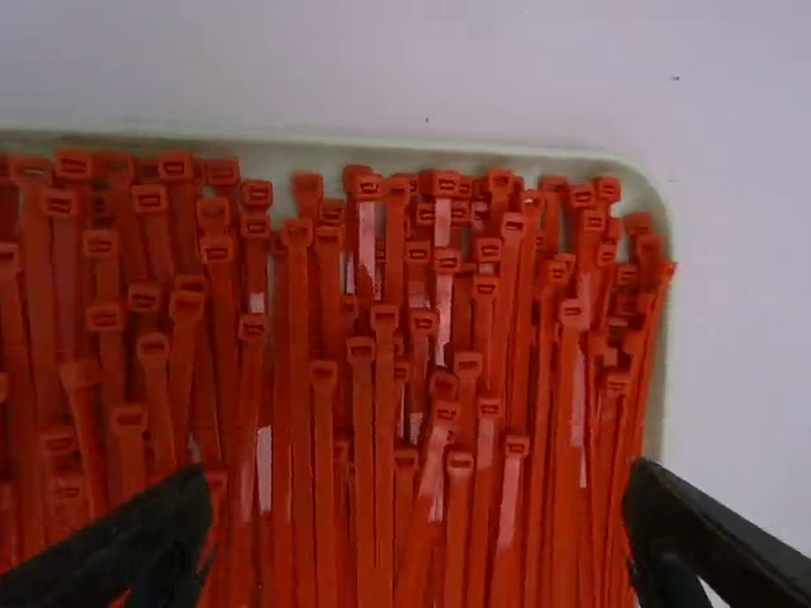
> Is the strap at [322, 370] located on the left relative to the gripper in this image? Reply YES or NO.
YES.
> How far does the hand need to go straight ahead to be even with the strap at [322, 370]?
6.7 centimetres.
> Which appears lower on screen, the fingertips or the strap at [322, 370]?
The fingertips.
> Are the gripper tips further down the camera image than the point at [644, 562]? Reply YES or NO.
NO.
